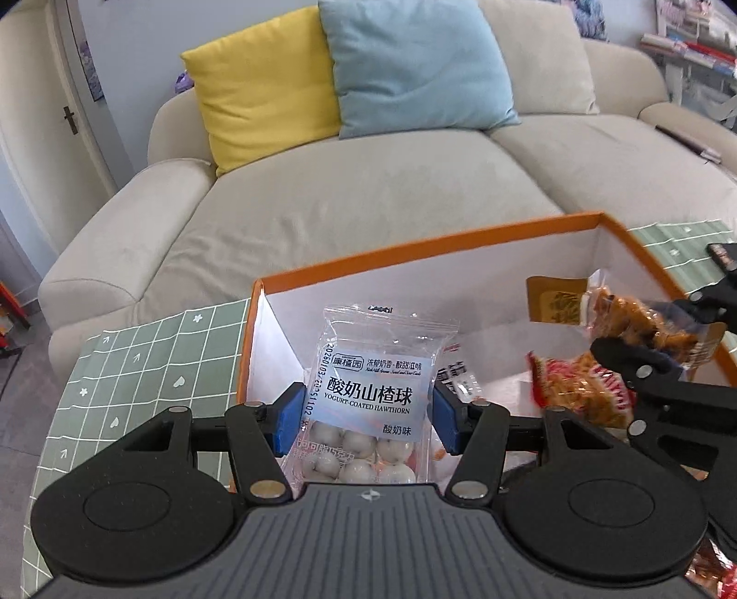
Which is farther out, the hawthorn packet at (368, 396) or the spot at pixel (440, 505)? The hawthorn packet at (368, 396)
Which is nearer in depth, the orange box at (430, 249) or the yellow cushion at (262, 87)? The orange box
From where this photo was taken, how far away is the spot at pixel (552, 336)? Answer in cm. 29.0 centimetres
What distance separates the spot at pixel (224, 86) from the camera? Answer in cm. 70.1 centimetres
Would the spot at pixel (143, 189) be farther from the viewpoint than the spot at pixel (573, 222)? Yes
need distance the hawthorn packet at (368, 396) to the orange box at (430, 249)
Answer in cm. 13.8 centimetres
Distance of the spot at pixel (290, 93) from the lens? Answer in cm. 72.9 centimetres
Measure the straight-line distance from the yellow cushion at (262, 87) to the spot at pixel (224, 86). Answer in cm. 10.9 centimetres
